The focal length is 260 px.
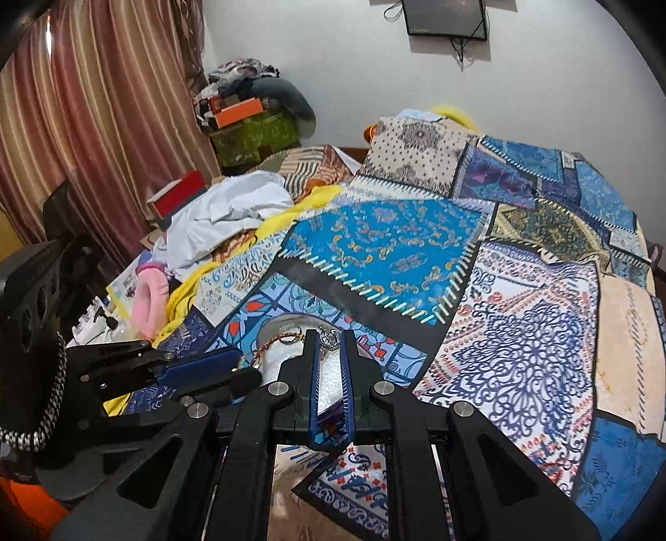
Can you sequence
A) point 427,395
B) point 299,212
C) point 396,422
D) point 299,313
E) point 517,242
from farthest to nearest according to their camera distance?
1. point 299,212
2. point 517,242
3. point 299,313
4. point 427,395
5. point 396,422

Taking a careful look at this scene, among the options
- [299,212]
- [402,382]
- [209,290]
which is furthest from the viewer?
[299,212]

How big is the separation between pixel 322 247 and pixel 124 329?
0.481m

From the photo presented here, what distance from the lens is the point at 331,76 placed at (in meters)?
1.212

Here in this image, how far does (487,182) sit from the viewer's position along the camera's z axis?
1.565ft

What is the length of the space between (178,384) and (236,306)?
7.24 inches

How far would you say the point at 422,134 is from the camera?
0.500 m

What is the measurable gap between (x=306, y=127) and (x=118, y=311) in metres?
1.591

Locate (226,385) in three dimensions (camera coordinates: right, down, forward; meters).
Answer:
(-0.053, 0.060, 0.123)

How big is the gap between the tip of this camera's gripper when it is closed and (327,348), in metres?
0.067

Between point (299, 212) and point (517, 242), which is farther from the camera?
point (299, 212)

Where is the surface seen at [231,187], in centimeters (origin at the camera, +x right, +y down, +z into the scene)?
(-32.8, -31.1, 82.9)

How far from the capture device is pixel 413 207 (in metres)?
0.361

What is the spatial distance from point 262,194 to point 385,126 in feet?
1.571

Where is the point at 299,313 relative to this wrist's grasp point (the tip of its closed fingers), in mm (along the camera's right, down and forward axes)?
(-23, -3, 92)

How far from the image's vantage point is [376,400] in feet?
0.248

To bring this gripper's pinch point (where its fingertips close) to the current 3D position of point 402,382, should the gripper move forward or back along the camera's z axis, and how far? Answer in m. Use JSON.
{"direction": "forward", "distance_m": 0.061}

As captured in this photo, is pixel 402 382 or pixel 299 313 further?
pixel 299 313

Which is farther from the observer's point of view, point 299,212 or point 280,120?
point 280,120

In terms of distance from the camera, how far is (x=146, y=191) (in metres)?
1.336

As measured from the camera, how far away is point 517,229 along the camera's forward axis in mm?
309

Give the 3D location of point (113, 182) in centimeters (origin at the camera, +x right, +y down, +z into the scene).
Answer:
(-129.2, -56.8, 110.1)

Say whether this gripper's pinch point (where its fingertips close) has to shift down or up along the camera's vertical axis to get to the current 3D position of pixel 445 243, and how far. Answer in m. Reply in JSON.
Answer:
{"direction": "up", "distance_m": 0.076}

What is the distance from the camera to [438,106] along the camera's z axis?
1050 mm

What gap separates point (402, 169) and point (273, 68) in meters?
1.397

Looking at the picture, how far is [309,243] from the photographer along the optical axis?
0.308 meters

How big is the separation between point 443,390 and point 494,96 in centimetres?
140.8
